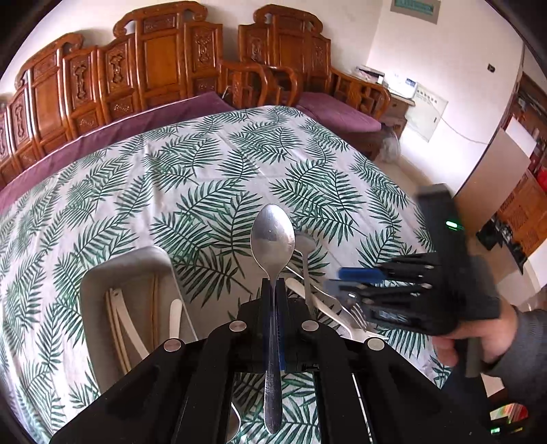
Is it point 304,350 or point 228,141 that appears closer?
point 304,350

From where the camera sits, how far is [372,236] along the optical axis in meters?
0.324

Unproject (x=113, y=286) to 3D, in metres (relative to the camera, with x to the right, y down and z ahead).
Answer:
(-0.200, 0.068, 0.202)

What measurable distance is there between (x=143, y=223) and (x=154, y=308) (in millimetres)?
139

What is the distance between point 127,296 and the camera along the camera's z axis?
206 mm

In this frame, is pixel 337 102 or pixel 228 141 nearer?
pixel 228 141

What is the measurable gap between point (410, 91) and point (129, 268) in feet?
6.298

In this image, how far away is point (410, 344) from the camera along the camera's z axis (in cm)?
21.3

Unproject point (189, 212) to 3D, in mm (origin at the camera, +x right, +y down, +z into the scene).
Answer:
(-127, -30, 303)

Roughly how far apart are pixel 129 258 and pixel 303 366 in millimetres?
213

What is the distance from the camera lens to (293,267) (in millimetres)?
268

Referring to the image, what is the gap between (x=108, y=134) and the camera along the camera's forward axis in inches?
25.64

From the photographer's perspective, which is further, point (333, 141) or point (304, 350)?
point (333, 141)

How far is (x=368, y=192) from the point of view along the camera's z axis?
15.49 inches

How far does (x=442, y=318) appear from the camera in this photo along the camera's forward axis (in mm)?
104

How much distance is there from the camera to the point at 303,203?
34.6 cm

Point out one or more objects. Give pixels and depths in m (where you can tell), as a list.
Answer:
- matching armchair [308, 68]: 1.108 m
- purple cushion [163, 113]: 0.776 m
- white panel [429, 113]: 1.089 m
- leaf-print cloth [211, 164]: 0.381 m
- carved wooden bench [112, 72]

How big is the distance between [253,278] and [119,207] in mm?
263
